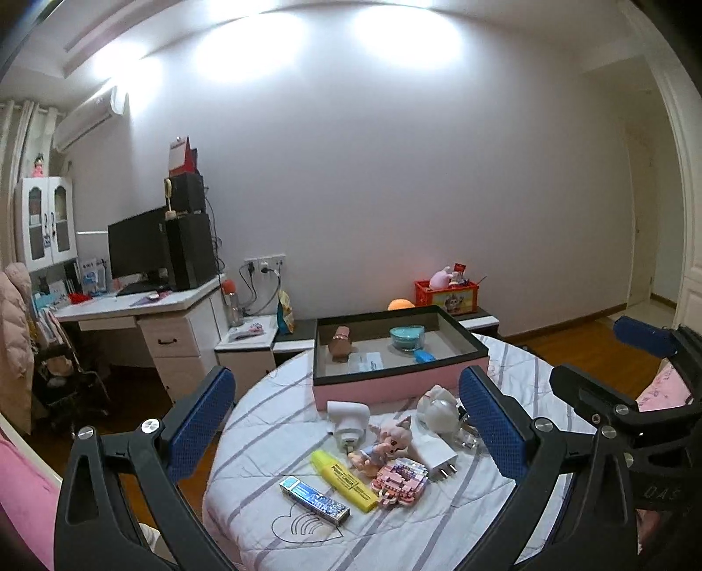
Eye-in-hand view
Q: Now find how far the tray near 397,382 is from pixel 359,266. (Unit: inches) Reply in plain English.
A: From pixel 359,266 to the tray near 397,382 it is 47.1 inches.
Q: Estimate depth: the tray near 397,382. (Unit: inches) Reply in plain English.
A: The estimated depth of the tray near 397,382 from the camera is 14.8 inches.
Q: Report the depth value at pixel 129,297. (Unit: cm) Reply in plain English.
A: The estimated depth of pixel 129,297 from the camera is 118.7 centimeters.
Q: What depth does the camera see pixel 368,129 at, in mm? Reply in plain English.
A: The camera sees pixel 368,129 at a depth of 1339 millimeters.
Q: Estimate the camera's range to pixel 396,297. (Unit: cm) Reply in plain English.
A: In camera coordinates, pixel 396,297 has a depth of 160.2 centimeters.
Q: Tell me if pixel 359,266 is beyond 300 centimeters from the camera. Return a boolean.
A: False
